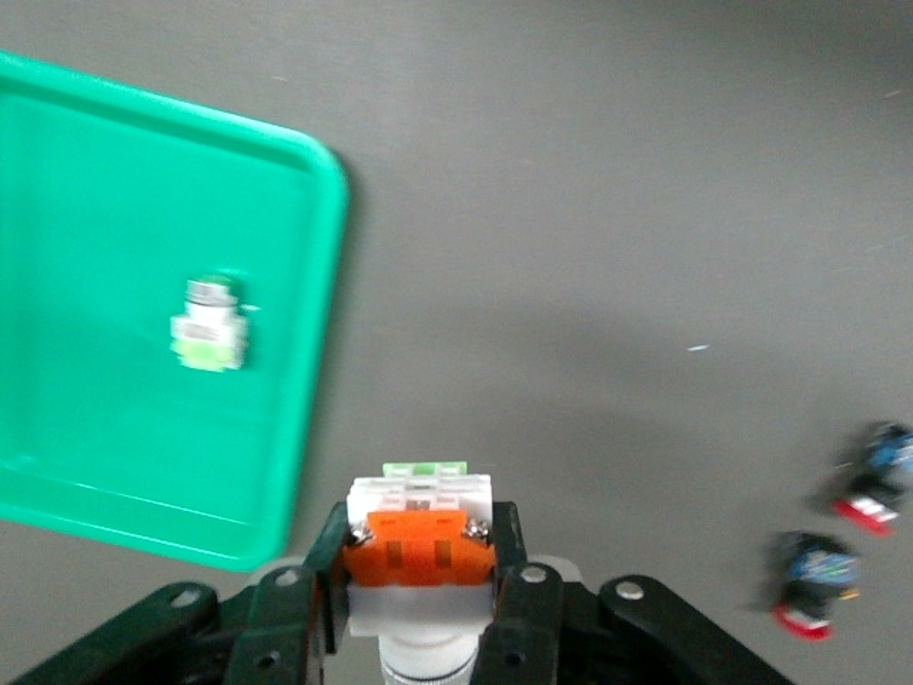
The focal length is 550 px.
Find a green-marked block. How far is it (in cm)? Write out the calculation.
Location: (208, 326)
Edges: (208, 370), (213, 277)
Span in the image = √((213 - 208)² + (370 - 277)²) = 93 px
Physical span ≈ 6.4 cm
Depth = focal length × physical span / span in the image = 550 × 6.4 / 93 = 37.8 cm
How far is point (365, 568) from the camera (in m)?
0.137
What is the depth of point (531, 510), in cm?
43.6
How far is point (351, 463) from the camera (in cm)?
42.9
